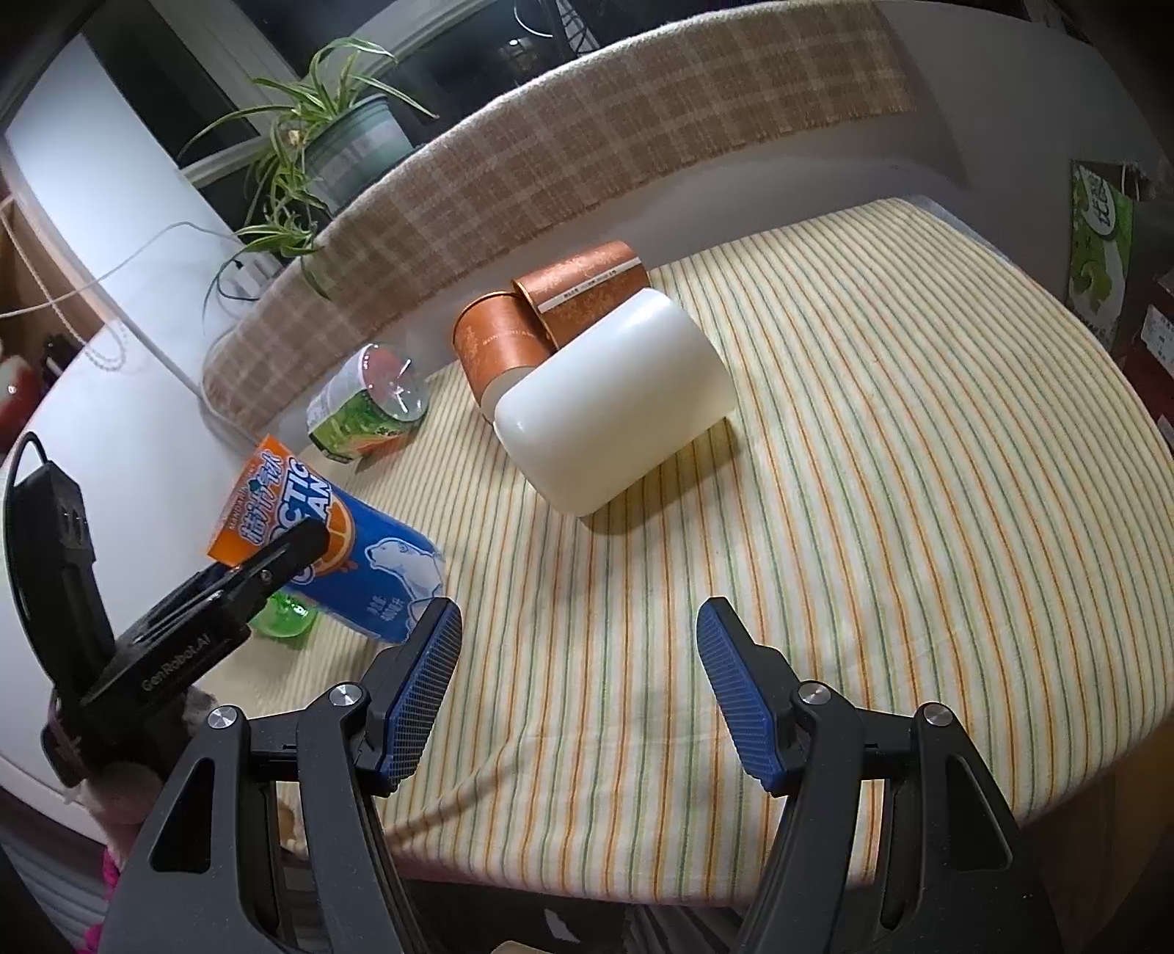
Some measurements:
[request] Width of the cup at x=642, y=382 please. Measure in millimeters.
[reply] about 66 mm
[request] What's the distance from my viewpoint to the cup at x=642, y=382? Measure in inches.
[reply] about 7.0 in
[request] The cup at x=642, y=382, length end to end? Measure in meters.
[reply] about 0.095 m
